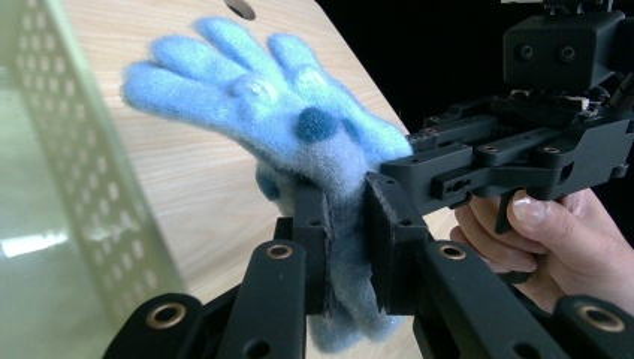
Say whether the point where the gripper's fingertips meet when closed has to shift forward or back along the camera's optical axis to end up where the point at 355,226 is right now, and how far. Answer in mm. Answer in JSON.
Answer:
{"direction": "back", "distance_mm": 20}

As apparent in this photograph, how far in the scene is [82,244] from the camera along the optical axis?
7.27 inches

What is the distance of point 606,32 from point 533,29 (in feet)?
0.096

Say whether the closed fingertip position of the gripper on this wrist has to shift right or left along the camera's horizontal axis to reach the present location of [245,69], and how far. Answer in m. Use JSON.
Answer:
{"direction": "left", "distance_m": 0.033}

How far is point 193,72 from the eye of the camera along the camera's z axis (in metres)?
0.097

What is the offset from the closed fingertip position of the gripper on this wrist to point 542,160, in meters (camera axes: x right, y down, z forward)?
(0.079, -0.015, 0.014)

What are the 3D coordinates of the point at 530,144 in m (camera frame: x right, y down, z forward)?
(0.089, -0.015, 0.135)

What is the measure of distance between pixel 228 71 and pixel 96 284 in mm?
158

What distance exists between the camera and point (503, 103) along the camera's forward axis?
0.587ft

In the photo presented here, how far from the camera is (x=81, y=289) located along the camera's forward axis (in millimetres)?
180

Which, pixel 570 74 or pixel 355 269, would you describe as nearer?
pixel 355 269

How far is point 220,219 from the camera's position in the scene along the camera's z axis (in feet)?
0.857

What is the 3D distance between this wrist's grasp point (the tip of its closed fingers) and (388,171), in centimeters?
1.8

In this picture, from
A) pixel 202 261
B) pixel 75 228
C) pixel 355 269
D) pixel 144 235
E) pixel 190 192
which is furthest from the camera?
pixel 190 192

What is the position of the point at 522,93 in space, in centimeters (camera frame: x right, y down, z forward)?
(11.6, -4.9, 18.2)

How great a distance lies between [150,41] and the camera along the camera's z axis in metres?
0.309

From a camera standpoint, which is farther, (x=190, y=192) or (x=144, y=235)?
(x=190, y=192)

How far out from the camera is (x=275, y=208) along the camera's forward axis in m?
0.303

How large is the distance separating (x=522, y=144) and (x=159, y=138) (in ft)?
0.819

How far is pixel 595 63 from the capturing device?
0.146 meters

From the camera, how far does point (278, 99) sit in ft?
0.328

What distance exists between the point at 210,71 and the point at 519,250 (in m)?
0.192

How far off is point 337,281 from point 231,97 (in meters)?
0.060

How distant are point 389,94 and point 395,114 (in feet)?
0.230

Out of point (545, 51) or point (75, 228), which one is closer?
point (545, 51)

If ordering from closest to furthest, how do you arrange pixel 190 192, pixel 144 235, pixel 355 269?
pixel 355 269 → pixel 144 235 → pixel 190 192

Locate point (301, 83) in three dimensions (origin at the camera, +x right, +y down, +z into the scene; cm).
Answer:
(-0.5, -3.2, 10.6)
